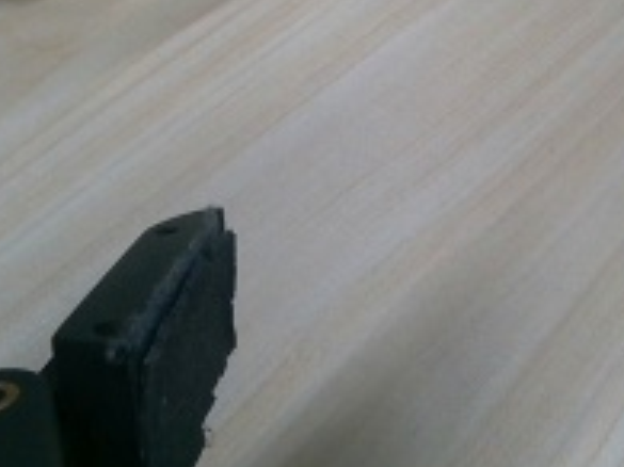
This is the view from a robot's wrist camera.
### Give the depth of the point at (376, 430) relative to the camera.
0.146 m

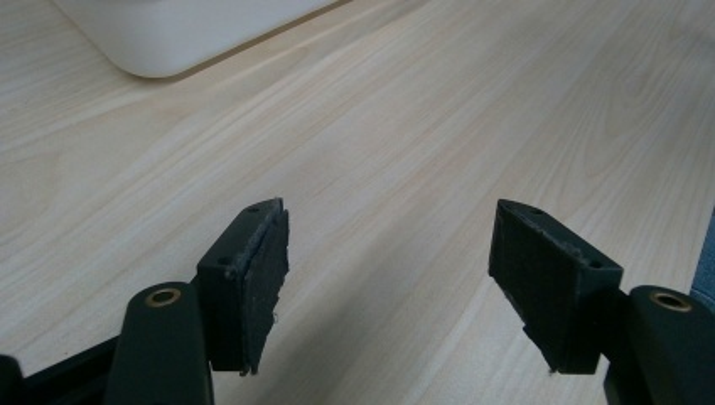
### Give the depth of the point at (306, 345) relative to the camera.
0.139 m

